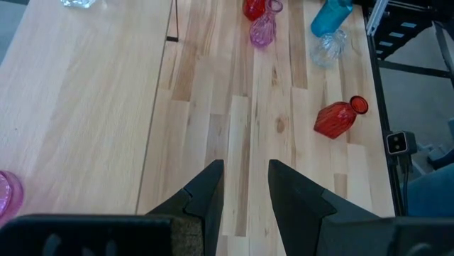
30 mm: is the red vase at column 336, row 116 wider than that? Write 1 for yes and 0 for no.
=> 1
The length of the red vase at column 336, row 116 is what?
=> 113 mm
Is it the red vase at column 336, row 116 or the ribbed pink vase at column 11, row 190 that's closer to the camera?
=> The ribbed pink vase
